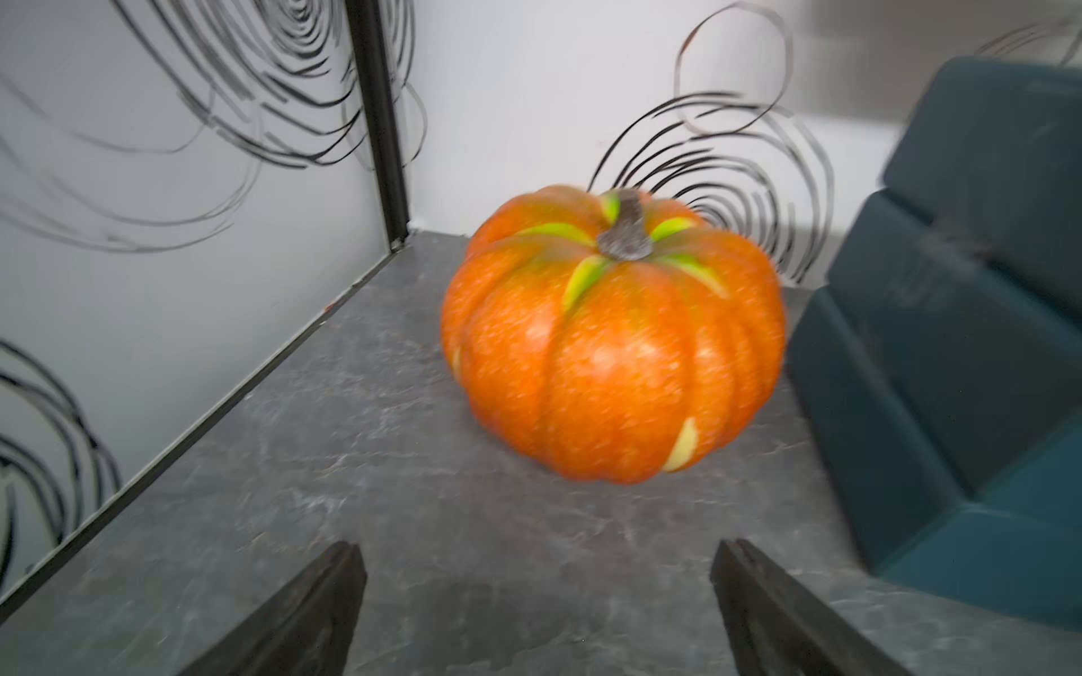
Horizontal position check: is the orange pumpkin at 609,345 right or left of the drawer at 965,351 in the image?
Left.
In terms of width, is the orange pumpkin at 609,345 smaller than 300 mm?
Yes.
